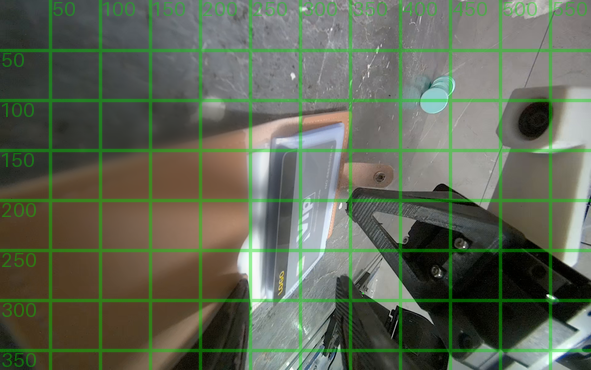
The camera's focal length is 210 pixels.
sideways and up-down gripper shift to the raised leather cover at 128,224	Left: 0.042 m, then up: 0.054 m
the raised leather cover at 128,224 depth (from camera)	0.053 m
